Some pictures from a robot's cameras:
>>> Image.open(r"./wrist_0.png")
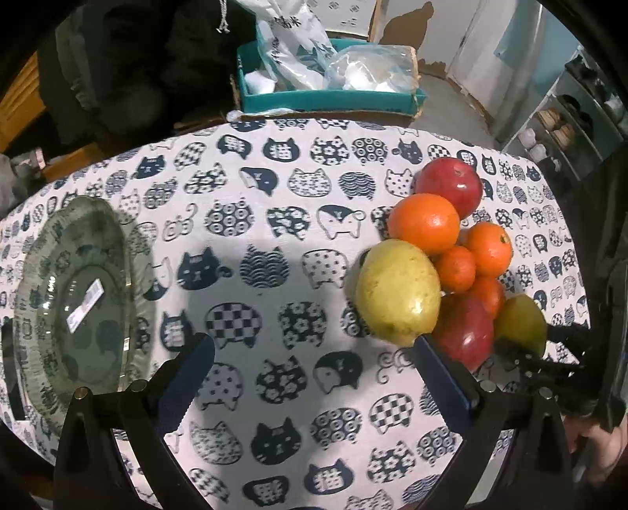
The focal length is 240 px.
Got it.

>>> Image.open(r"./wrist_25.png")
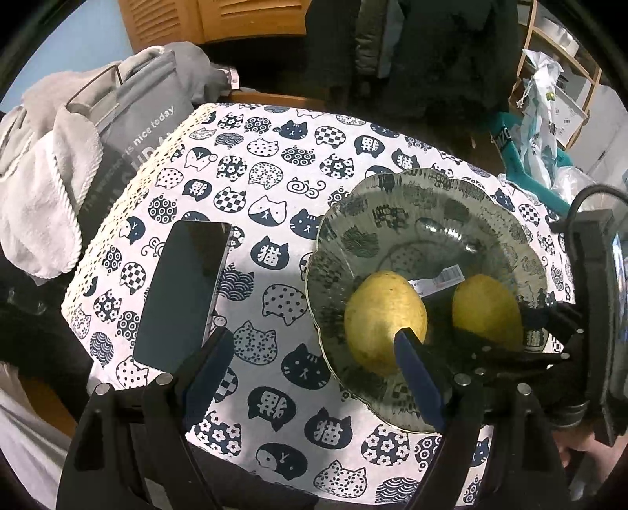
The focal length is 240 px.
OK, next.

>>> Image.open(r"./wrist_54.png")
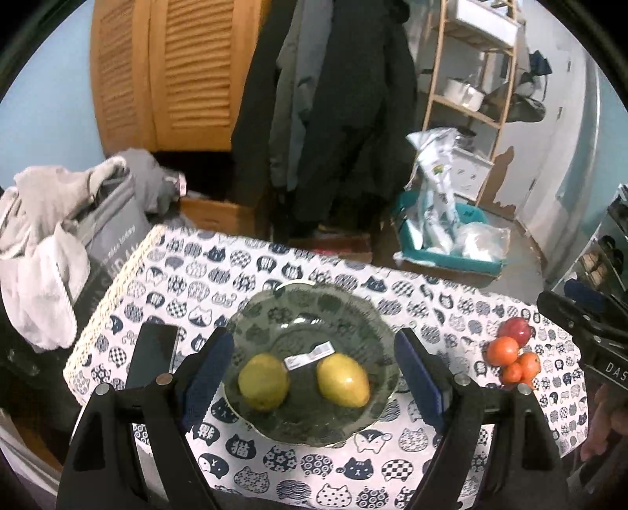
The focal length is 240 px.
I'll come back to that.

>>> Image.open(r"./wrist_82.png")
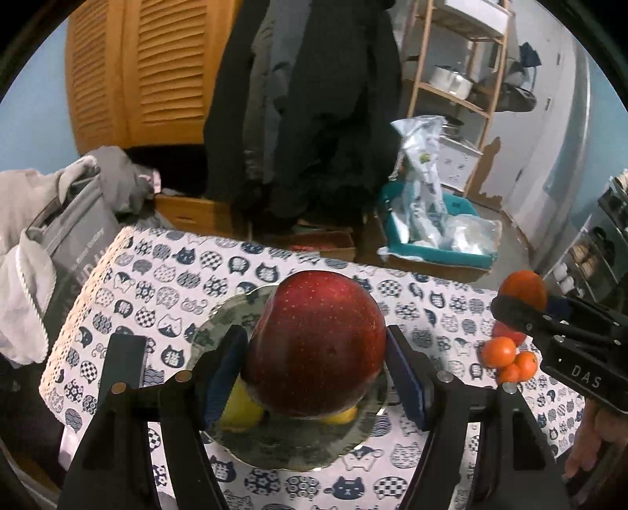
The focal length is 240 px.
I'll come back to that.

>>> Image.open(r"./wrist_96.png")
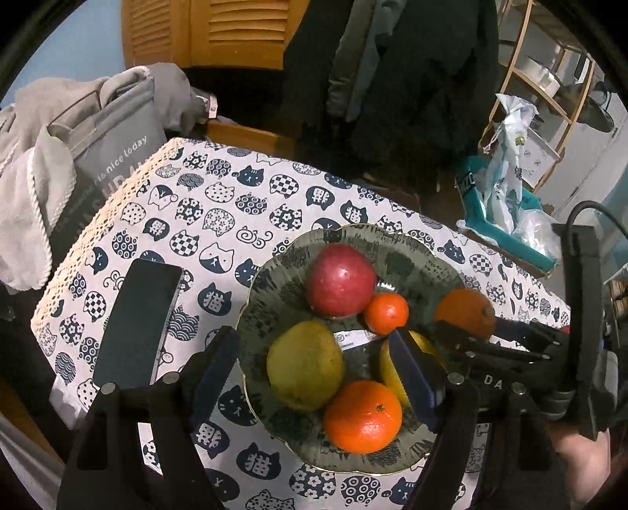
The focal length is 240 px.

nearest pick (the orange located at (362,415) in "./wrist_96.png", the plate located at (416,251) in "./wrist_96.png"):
The orange.
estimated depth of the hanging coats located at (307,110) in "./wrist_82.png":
39.8 cm.
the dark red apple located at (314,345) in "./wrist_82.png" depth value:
8.1 cm.
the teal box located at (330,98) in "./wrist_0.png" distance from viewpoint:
33.0 cm.
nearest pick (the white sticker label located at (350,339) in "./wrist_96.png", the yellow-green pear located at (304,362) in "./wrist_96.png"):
The yellow-green pear.
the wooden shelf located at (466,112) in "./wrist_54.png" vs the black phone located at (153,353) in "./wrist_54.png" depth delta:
25.4 cm.
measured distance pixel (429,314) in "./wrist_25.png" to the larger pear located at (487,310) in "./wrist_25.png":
6.3 cm.
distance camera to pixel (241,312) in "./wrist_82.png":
34.8 cm.
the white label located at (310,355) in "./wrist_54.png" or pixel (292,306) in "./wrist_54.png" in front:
The white label located at (310,355) in "./wrist_54.png".
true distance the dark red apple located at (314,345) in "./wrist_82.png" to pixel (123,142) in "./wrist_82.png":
91.7 cm.
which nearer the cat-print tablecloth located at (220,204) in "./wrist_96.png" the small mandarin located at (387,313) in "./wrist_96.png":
The small mandarin.
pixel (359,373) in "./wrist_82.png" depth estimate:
8.7 cm.
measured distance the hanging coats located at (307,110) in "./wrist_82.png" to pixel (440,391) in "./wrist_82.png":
48.1 cm.
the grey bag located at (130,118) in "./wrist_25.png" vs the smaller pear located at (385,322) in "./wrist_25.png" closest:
The smaller pear.
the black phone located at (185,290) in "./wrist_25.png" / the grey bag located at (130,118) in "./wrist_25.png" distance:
29.6 cm.
